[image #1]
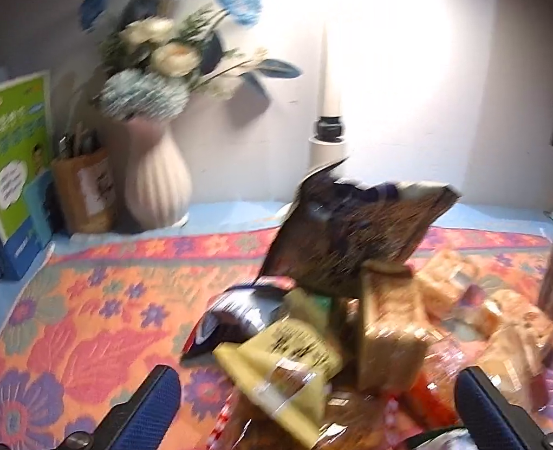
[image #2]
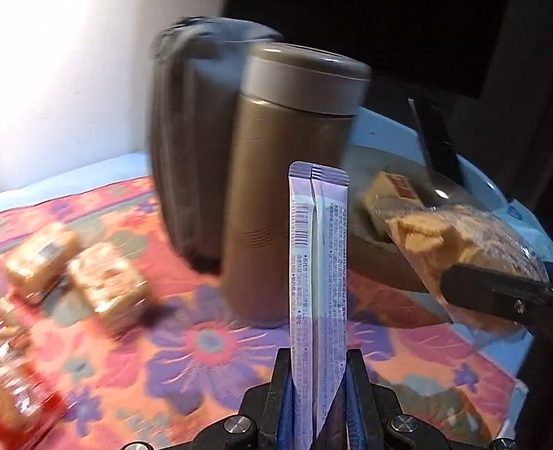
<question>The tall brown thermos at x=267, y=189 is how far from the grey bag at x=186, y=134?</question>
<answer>about 7.3 centimeters</answer>
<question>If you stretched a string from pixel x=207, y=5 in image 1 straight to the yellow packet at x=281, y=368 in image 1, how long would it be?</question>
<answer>about 43.4 centimeters</answer>
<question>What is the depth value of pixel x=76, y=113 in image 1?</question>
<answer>about 44.4 centimeters</answer>
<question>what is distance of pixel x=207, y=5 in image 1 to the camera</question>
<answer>about 36.7 centimeters</answer>
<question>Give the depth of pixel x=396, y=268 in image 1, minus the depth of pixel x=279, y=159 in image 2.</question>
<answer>3.0 centimeters</answer>
